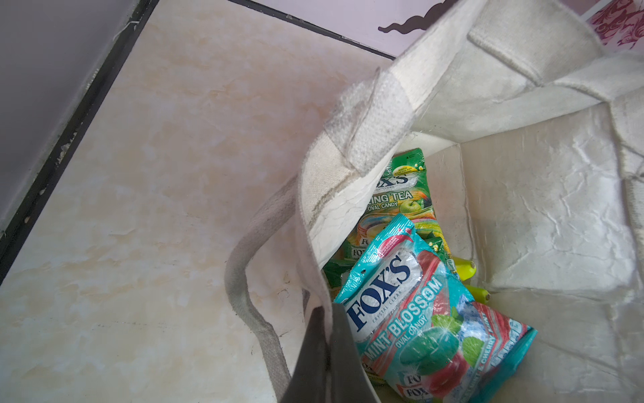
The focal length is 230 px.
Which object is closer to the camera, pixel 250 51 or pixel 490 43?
pixel 490 43

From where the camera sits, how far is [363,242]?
26.7 centimetres

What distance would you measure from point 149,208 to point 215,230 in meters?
0.085

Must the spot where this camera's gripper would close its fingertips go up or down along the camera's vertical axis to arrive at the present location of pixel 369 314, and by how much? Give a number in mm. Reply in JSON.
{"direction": "down", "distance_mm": 55}

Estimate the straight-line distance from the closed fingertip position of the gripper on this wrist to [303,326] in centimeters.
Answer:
23.0

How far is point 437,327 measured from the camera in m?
0.193

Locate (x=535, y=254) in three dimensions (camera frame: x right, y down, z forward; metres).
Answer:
(0.204, 0.057, 0.219)

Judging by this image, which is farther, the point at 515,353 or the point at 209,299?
the point at 209,299

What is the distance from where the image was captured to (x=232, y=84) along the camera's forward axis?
37.8 centimetres

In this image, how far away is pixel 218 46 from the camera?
0.394 meters

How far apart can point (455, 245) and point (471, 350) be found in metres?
0.121

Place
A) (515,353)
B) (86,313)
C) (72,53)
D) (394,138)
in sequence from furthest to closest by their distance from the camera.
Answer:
(72,53) → (86,313) → (515,353) → (394,138)

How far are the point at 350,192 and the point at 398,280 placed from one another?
0.132 m

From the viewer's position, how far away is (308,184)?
0.096m

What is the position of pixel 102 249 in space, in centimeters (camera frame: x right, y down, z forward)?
(-25.9, 6.2, 26.1)

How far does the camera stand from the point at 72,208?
266 mm

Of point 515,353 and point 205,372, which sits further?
point 205,372

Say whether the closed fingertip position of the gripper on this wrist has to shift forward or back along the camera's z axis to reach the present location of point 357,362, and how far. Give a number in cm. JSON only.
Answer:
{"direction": "back", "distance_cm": 2.8}

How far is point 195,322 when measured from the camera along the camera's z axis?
0.865 ft

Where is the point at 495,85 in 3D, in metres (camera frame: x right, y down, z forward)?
(0.106, -0.062, 0.141)

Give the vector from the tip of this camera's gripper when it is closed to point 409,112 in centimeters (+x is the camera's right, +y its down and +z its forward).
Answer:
(3.9, -8.5, 0.8)

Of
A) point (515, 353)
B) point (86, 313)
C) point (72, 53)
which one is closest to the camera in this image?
point (515, 353)

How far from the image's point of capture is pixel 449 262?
0.768 feet

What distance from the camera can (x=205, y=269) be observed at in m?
0.283

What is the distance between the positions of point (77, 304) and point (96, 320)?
2.6 cm

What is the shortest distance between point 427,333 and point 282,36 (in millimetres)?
501

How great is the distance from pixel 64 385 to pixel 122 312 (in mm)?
67
